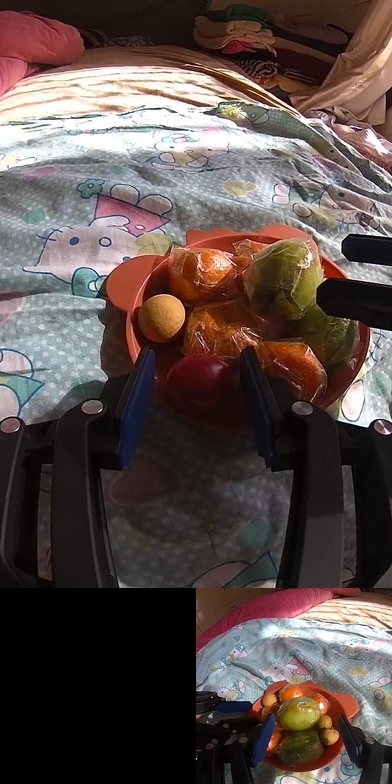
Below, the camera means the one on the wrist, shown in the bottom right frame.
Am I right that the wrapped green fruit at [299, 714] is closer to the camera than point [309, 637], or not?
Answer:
Yes.
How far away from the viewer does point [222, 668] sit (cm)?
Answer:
It's about 35.4cm away.
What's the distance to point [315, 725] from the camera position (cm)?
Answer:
Roughly 14.9cm from the viewpoint.
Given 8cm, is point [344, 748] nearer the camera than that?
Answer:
No.
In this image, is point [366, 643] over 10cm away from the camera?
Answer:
Yes.
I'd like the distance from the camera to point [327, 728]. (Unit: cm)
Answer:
I'd say 13.7cm.
